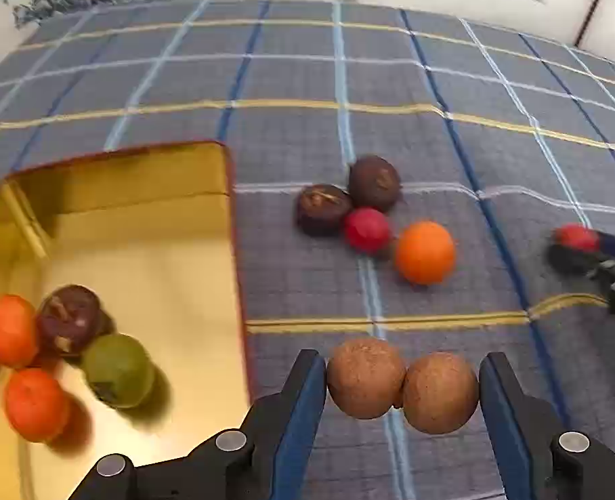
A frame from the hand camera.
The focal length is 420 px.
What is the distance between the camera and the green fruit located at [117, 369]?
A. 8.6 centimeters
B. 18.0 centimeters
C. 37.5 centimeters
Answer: B. 18.0 centimeters
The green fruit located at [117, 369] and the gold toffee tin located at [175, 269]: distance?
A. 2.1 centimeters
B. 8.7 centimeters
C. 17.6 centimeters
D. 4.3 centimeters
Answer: B. 8.7 centimeters
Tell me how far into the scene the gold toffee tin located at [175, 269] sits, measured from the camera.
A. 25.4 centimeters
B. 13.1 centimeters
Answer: A. 25.4 centimeters
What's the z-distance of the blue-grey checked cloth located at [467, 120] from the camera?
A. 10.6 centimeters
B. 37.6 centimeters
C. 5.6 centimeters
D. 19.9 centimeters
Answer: B. 37.6 centimeters
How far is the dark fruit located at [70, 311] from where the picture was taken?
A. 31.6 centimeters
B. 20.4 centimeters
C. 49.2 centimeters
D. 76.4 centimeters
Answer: B. 20.4 centimeters
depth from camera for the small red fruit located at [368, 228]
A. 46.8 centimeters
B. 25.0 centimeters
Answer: B. 25.0 centimeters
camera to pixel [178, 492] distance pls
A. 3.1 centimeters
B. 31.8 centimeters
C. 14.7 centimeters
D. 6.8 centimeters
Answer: D. 6.8 centimeters
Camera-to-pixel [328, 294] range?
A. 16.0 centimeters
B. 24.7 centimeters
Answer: B. 24.7 centimeters
